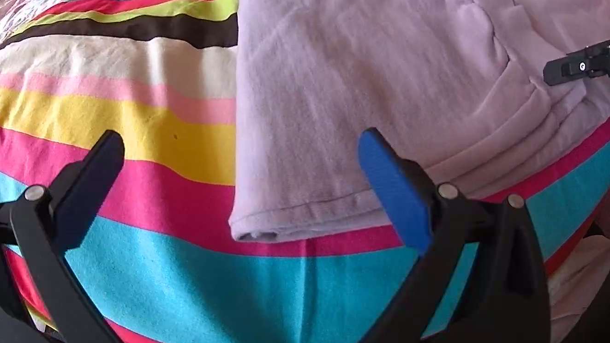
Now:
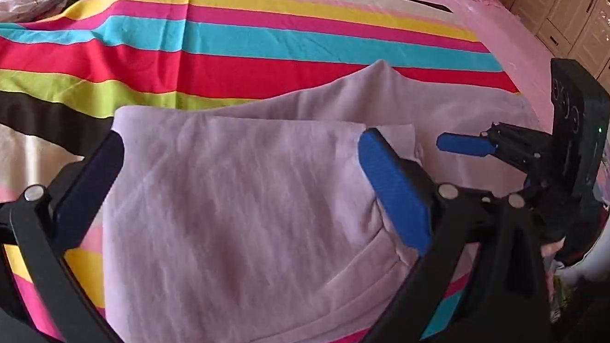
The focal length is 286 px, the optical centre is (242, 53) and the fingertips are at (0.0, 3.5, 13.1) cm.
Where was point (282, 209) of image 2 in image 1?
[413, 42]
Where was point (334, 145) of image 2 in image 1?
out of view
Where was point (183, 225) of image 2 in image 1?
[324, 53]
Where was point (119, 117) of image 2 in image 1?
out of view
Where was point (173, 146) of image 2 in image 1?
[300, 1]
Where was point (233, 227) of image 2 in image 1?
[372, 56]
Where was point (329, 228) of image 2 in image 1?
[461, 56]
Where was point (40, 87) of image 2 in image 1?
[159, 9]
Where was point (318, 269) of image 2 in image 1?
[464, 95]
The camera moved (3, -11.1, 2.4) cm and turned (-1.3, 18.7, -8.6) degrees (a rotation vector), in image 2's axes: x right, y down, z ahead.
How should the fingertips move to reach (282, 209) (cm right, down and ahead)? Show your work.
Match in image 1: (413, 42)
Lens distortion: too large to triangulate
Depth by eye ≈ 17.7 cm
Right of the camera ≈ 2.8 cm
Down from the camera ≈ 11.0 cm
Offset = (right, down, depth) - fingertips = (2.8, 11.0, 17.7) - (0.0, 3.5, 13.1) = (2.8, 7.5, 4.6) cm
Would the fingertips close on that exact spot? no
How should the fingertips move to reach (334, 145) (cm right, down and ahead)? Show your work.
Match in image 1: out of view, so can't triangulate
Depth by eye ≈ 21.6 cm
Right of the camera ≈ 7.5 cm
Down from the camera ≈ 7.6 cm
Offset = (right, down, depth) - fingertips = (7.5, 7.6, 21.6) - (0.0, 3.5, 13.1) = (7.5, 4.1, 8.5) cm
Would the fingertips close on that exact spot? no
